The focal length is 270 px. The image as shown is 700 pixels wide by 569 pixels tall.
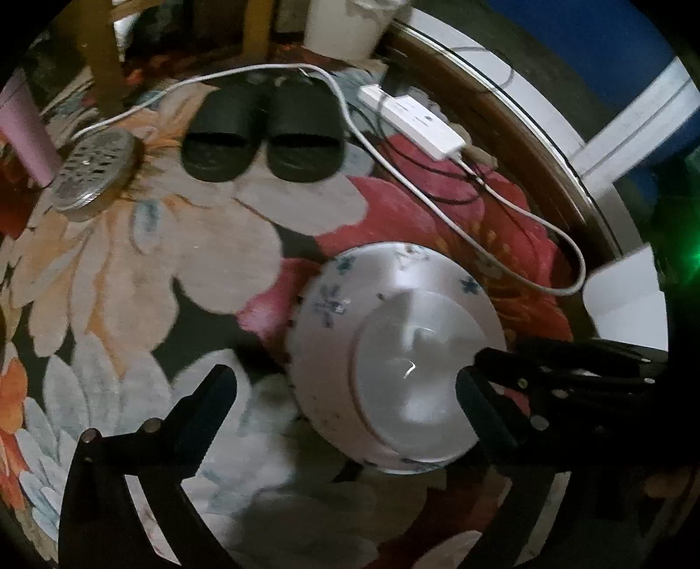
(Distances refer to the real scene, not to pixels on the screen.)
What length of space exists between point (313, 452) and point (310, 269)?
0.550ft

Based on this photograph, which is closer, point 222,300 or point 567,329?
point 222,300

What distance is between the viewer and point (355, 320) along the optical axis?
0.223 metres

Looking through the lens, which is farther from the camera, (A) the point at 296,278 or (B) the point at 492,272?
(B) the point at 492,272

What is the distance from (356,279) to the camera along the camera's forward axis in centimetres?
22.5

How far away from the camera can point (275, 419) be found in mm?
204

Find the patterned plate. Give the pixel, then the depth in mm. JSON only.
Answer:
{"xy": [332, 306], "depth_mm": 216}

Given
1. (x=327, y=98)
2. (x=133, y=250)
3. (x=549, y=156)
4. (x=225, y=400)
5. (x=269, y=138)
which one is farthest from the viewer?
(x=549, y=156)

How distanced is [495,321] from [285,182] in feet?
0.859

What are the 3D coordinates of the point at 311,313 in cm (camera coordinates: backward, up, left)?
(-19.8, -1.5, 2.8)

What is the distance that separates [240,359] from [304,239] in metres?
0.131

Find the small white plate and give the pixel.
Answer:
(411, 372)

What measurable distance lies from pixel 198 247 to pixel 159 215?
0.225 feet

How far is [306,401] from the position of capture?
174 mm

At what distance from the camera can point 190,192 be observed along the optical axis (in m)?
0.246

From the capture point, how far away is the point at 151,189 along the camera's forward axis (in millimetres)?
233

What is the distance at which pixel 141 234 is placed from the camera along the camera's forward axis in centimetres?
21.7

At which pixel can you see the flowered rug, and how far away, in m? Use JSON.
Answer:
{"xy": [131, 284], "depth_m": 0.200}

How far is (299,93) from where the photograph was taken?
0.871ft

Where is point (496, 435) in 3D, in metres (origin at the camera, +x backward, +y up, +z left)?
(-0.071, -0.048, -0.049)
